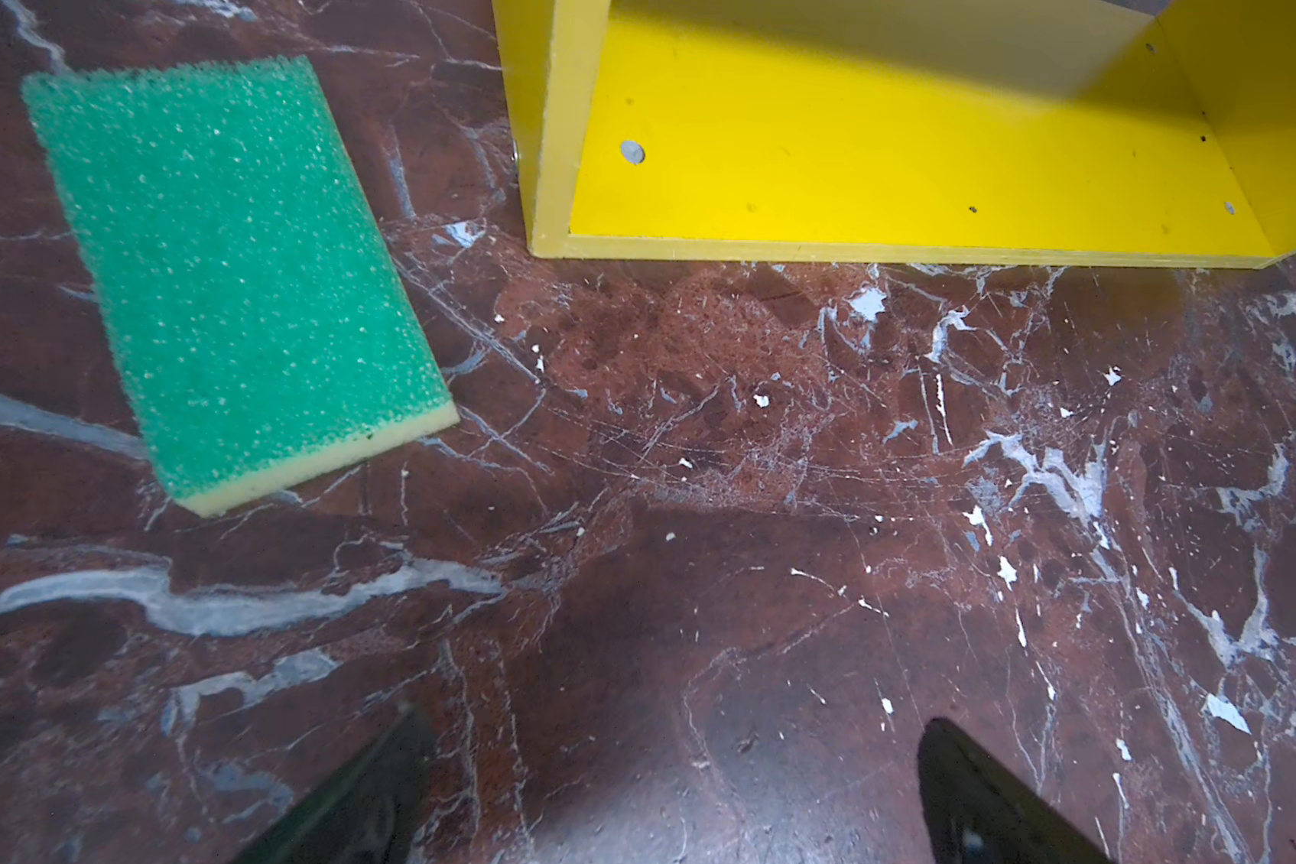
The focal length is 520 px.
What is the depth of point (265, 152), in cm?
14.8
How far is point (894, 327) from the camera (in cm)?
23.8
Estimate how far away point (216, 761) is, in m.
0.126
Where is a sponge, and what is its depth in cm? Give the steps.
Pixel: (277, 368)
Edge pixels: (166, 71), (317, 474)
Apparent size = √((317 - 166)² + (474 - 71)²) = 430 px
Physical size ≈ 11.5 cm
Distance = focal length · physical size / apparent size = 520 · 11.5 / 430 = 13.9 cm
